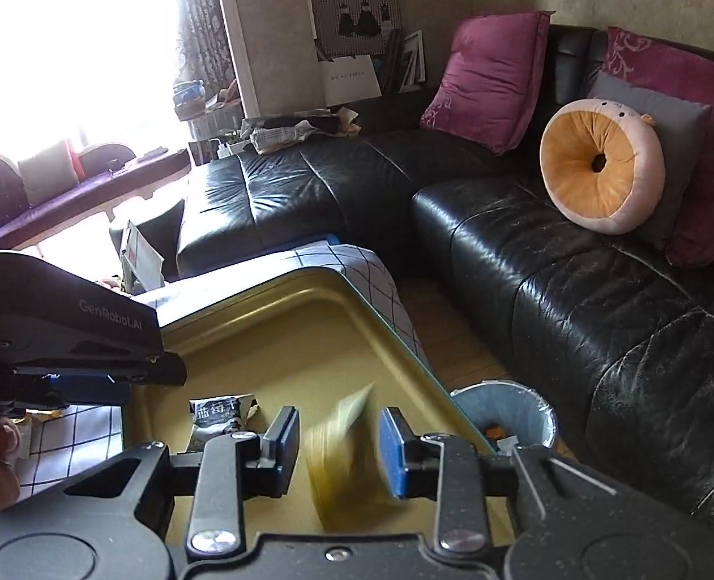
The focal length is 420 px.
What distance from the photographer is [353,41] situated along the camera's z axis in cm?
200.7

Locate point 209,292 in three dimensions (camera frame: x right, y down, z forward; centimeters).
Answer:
(-15.0, 0.2, 41.7)

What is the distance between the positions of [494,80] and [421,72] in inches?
27.74

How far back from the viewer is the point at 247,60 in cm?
176.2

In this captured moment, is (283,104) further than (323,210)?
Yes

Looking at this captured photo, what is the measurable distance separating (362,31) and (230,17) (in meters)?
0.74

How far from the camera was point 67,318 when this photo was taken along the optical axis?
0.323 ft

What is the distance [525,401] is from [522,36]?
1.31m

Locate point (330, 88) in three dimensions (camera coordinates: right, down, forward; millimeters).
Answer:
(-123, -1018, 1968)

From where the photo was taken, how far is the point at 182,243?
117.9cm

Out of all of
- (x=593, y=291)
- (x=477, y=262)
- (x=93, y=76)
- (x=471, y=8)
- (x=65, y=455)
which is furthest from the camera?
(x=93, y=76)

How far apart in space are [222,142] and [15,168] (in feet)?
4.79

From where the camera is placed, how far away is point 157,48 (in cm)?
216.3

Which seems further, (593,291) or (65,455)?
(593,291)

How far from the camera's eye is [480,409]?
73.7cm

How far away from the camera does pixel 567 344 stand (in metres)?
0.66

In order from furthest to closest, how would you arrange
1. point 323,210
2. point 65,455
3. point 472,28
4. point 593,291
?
point 472,28 > point 323,210 > point 593,291 > point 65,455

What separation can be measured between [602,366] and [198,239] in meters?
1.05

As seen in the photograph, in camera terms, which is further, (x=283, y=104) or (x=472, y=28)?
(x=283, y=104)

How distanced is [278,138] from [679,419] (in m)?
1.69

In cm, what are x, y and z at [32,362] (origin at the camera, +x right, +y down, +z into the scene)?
(-10.2, 2.1, 10.3)

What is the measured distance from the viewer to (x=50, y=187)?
211.5cm

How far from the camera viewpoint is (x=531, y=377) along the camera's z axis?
80.2 centimetres
